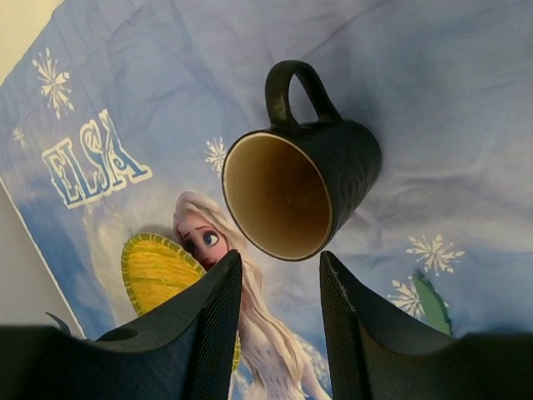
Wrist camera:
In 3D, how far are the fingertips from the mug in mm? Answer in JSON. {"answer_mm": 107}
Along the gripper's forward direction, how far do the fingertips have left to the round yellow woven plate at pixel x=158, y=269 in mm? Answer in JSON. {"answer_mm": 145}
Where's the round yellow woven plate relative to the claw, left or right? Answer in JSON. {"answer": "left"}
